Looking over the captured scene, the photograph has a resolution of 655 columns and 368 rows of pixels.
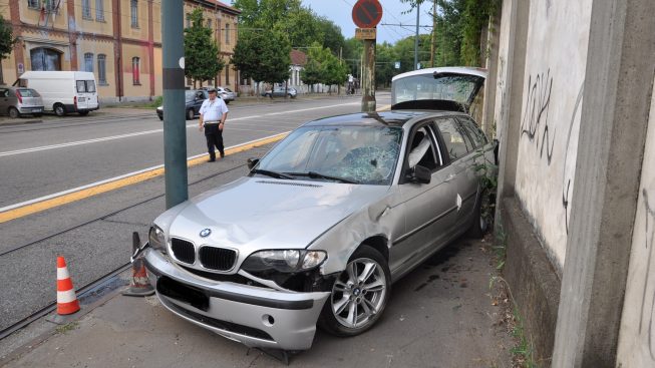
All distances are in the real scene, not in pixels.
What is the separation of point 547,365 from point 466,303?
1550mm

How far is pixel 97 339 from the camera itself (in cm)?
404

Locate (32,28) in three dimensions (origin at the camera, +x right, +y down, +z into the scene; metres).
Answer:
(-16.88, -8.90, 31.36)

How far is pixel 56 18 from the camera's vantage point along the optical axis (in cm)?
3294

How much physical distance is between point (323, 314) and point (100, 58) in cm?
3769

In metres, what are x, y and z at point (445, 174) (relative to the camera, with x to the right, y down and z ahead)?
(1.16, -0.09, 5.36)

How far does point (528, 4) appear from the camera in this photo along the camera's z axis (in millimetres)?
5555

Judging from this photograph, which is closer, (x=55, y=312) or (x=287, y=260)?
(x=287, y=260)

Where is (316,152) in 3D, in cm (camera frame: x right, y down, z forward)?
(-10, -29, 513)

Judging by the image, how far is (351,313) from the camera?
394cm

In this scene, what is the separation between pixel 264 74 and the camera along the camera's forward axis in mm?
52062

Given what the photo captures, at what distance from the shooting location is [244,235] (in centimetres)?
364

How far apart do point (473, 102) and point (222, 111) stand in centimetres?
559

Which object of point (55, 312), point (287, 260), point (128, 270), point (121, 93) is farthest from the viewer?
point (121, 93)

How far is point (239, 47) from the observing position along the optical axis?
2018 inches

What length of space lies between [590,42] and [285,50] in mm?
53381

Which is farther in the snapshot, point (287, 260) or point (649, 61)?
point (287, 260)

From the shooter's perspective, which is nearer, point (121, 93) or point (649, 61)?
point (649, 61)

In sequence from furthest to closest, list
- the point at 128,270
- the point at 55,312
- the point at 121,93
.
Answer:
the point at 121,93
the point at 128,270
the point at 55,312

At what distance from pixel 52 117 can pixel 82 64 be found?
10.1 metres

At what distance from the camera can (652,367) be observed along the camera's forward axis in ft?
6.91

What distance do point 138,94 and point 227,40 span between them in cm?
1767

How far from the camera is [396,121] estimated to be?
5344mm
